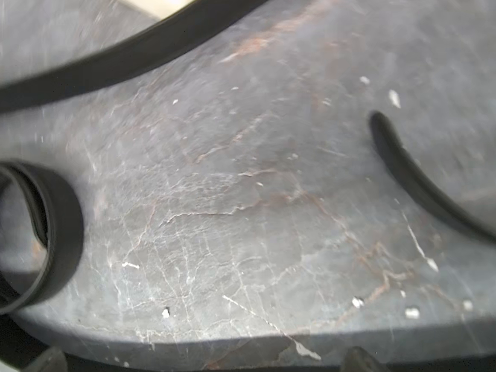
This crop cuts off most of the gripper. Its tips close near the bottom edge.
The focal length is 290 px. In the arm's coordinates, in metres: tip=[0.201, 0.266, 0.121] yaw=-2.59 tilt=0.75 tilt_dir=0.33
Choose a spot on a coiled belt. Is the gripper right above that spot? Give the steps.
Coiled belt: at (62, 226)
Where the gripper would land: (334, 243)
Error right in the image ≈ -0.154 m
Error up in the image ≈ -0.005 m (measured in the arm's xy plane; from this camera angle, the point appears above the landing spot)
Image right, in the arm's axes = (cos(yaw), sin(yaw)) = (cos(-2.59), sin(-2.59)) = (-0.852, -0.524)
Image up, in the arm's axes = (-sin(yaw), cos(yaw)) = (0.524, -0.852)
Move = error right · image right + error up · image up = -0.154 · (-0.852, -0.524) + (-0.005) · (0.524, -0.852) = (0.129, 0.085) m
Goal = tip + move = (0.201, 0.266) + (0.129, 0.085) = (0.330, 0.351) m
Distance to move = √(0.129² + 0.085²) = 0.154 m
Lined up (within 0.02 m)? 0.154 ≥ 0.02, so no
